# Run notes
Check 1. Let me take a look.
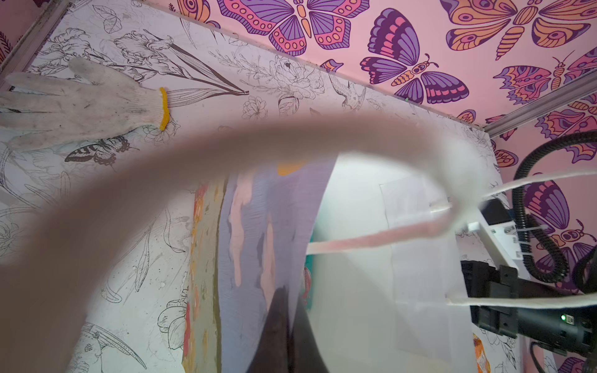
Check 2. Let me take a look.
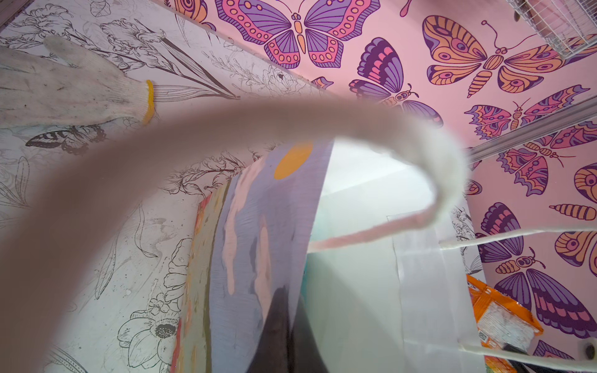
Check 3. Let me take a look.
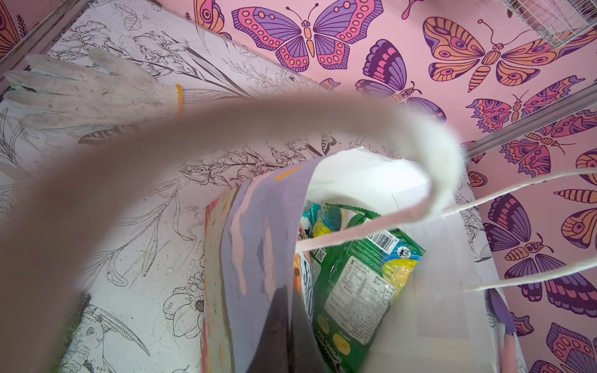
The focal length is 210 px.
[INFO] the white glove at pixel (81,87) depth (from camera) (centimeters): 33
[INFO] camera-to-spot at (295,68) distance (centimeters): 59
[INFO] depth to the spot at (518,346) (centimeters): 54
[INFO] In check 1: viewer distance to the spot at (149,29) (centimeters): 42
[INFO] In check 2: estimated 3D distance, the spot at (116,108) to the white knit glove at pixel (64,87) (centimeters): 7
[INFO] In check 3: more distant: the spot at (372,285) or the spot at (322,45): spot at (322,45)
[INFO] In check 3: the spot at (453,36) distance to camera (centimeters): 49
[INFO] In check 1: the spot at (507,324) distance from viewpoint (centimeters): 22
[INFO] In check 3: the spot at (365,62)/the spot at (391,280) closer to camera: spot at (391,280)
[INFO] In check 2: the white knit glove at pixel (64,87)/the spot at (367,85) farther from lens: spot at (367,85)
